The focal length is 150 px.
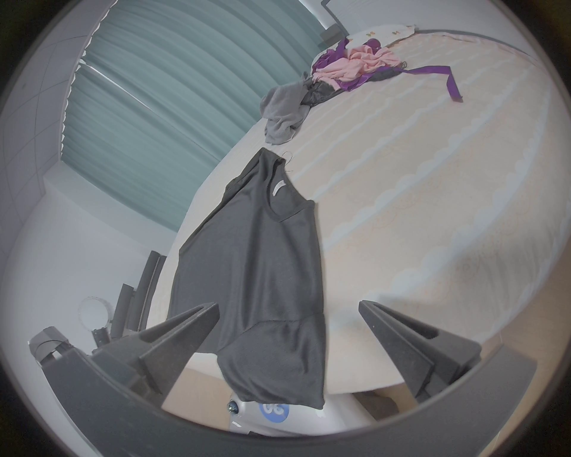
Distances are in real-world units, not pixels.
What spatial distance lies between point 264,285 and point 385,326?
14.9 centimetres

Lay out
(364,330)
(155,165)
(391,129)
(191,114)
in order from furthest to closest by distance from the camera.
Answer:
(155,165)
(191,114)
(391,129)
(364,330)

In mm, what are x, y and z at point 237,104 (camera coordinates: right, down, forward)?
(-461, -1185, 1201)

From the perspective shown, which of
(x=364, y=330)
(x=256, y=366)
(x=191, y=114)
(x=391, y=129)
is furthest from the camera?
(x=191, y=114)

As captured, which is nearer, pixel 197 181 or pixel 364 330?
pixel 364 330

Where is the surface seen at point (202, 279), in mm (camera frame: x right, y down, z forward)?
(-199, 123, 332)

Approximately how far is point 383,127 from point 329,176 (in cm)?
11.6

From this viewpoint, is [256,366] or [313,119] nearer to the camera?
[256,366]

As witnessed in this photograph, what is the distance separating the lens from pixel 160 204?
1.90m

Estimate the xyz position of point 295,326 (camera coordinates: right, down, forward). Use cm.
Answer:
(0.9, 9.1, 12.8)

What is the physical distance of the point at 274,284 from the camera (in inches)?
7.05

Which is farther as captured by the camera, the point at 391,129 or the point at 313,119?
the point at 313,119

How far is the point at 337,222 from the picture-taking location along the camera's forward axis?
0.17 metres

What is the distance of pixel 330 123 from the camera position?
0.29 metres

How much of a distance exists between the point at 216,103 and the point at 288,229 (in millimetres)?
1662

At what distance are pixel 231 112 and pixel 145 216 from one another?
213.2 centimetres

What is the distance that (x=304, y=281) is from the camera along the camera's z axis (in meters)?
0.15

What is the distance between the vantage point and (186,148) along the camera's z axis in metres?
1.42

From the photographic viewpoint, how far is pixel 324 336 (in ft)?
0.37

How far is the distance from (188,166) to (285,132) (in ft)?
5.71

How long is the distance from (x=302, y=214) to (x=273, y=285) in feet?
0.32

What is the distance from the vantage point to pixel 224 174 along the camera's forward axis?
0.77m

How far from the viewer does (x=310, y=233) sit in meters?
0.18
